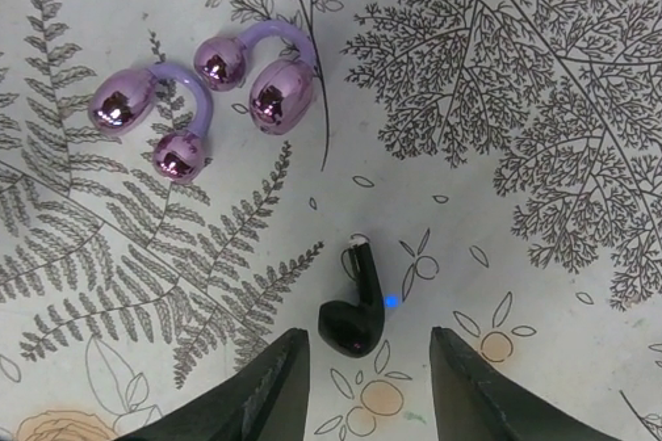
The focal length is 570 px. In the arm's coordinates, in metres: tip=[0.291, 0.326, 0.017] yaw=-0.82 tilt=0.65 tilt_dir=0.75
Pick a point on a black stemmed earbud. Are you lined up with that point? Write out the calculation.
Black stemmed earbud: at (351, 309)
Where the gripper would land, going straight down: (368, 336)
Error right in the image ≈ -0.004 m
Error up in the image ≈ 0.007 m
Image right, in the arm's axes = (cos(yaw), sin(yaw)) = (cos(-0.82), sin(-0.82)) = (0.682, -0.731)
Image up, in the arm's axes = (-sin(yaw), cos(yaw)) = (0.731, 0.682)
Move = error right × image right + error up × image up = -0.004 × (0.682, -0.731) + 0.007 × (0.731, 0.682) = (0.002, 0.008) m
Goal = tip + move = (0.291, 0.326) + (0.002, 0.008) = (0.293, 0.334) m
Length of the move = √(0.002² + 0.008²) = 0.008 m
Lined up (within 0.02 m)? 0.008 < 0.02, so yes
